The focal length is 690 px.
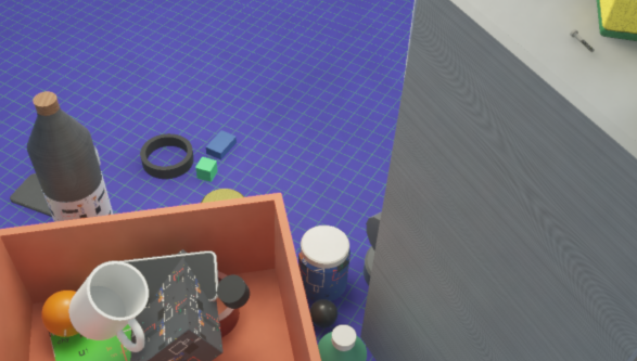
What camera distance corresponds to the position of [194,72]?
1444 mm

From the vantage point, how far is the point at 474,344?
0.723 m

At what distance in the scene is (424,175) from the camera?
0.700 metres

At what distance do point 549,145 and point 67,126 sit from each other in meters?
0.652

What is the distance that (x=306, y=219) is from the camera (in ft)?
3.876

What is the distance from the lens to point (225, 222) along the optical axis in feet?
3.269

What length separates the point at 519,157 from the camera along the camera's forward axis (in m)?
0.557

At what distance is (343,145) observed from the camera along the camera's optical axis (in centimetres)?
131.0

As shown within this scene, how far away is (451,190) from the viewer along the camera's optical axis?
2.177 feet

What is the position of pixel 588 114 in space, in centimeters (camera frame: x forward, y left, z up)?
(47.9, -18.5, 4.5)

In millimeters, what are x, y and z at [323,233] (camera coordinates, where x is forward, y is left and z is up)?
(1029, -8, -80)

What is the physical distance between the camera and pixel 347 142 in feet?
4.318

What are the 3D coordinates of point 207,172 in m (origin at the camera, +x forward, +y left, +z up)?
(1.216, 0.196, 0.013)

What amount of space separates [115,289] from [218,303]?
0.636 ft
